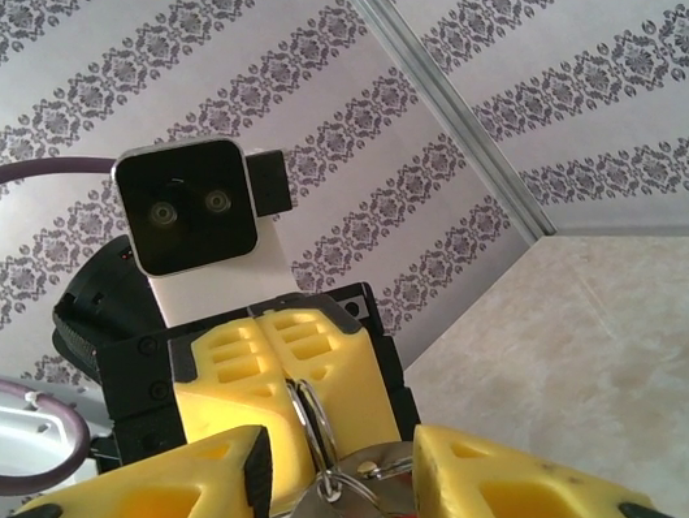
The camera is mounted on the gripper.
[request] What is the direct line distance between the spot at pixel [506, 267] and the spot at pixel [113, 374]?
A. 21.2 centimeters
B. 81.4 centimeters
C. 41.5 centimeters
D. 159.5 centimeters
[reply] B
[request] What is the direct line distance between the spot at pixel [503, 90] and the spot at pixel [329, 499]?
A. 35.3 centimeters
B. 72.9 centimeters
C. 150.3 centimeters
[reply] B
[request] What is the direct line distance between the spot at pixel [217, 228] and the spot at pixel [612, 122]?
A. 27.6 centimeters
B. 59.0 centimeters
C. 126.1 centimeters
[reply] B
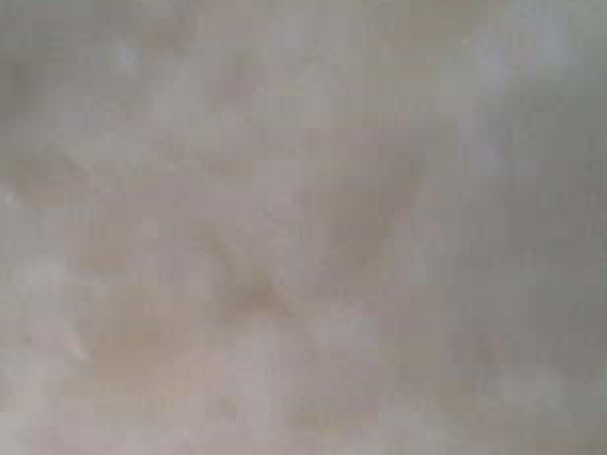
[request] What is the direct line distance between the spot at pixel [213, 156] and the spot at pixel [586, 160]?
A. 13.5 centimeters
B. 26.5 centimeters
C. 6.8 centimeters
[reply] A
[request] What is the direct line distance between the spot at pixel [470, 2] and the spot at pixel [217, 158]?
A. 5.3 centimeters
B. 10.3 centimeters
C. 1.4 centimeters
D. 2.7 centimeters
[reply] B
[request] What is the direct line distance between the spot at pixel [574, 355] and the spot at pixel [245, 164]?
A. 51.3 centimeters
B. 33.0 centimeters
C. 21.2 centimeters
D. 13.6 centimeters
[reply] D
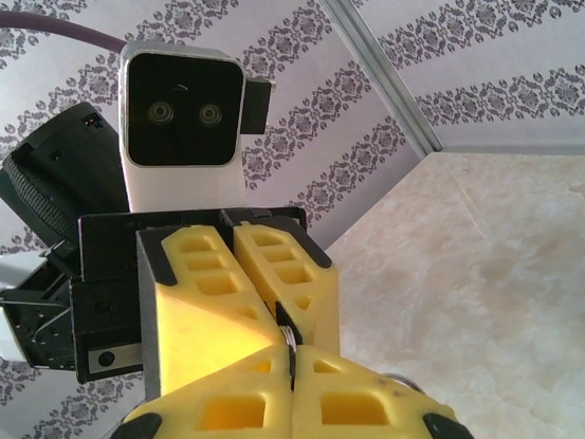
[request] What is the direct line distance between the spot at pixel [343, 226] and the spot at pixel [560, 346]?
A. 52.0 centimeters
B. 91.1 centimeters
[reply] A
[request] What is the direct line distance between the spot at pixel [77, 89] and the spot at pixel [372, 102]?
A. 53.4 centimeters
B. 33.4 centimeters
C. 85.6 centimeters
D. 20.8 centimeters
[reply] A
[request] What is the direct line distance between the spot at pixel [271, 424] and the spot at pixel [142, 295]?
A. 1.8 centimeters
B. 8.6 centimeters
C. 3.9 centimeters
D. 0.8 centimeters
[reply] B
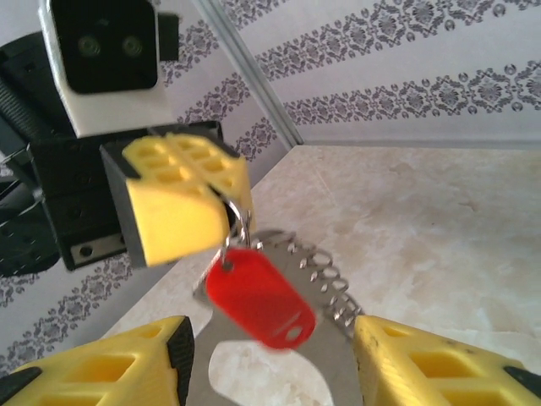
[request] What is the direct line distance between the spot at pixel [174, 26] and the spot at pixel [132, 337]?
A. 27.3 centimeters
B. 15.0 centimeters
[reply] B
[request] What is the direct line distance between the spot at pixel [323, 156] and the spot at pixel [198, 139]?
A. 62.5 centimeters
B. 118.2 centimeters
[reply] A
[request] What is the direct line distance between the spot at pixel [2, 258] and the spot at pixel [415, 289]?
A. 19.7 centimeters
B. 77.1 centimeters
C. 10.0 centimeters
D. 39.0 centimeters
[reply] D
